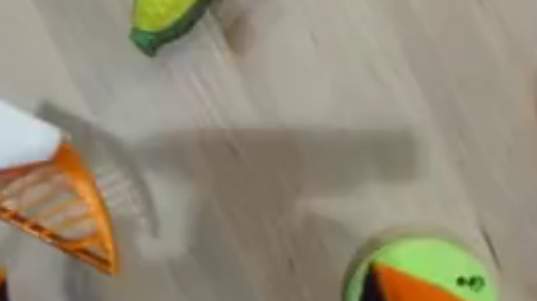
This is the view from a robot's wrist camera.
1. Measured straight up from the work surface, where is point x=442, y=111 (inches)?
It's 0.0 in up.
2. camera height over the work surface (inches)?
It's 18.0 in up.
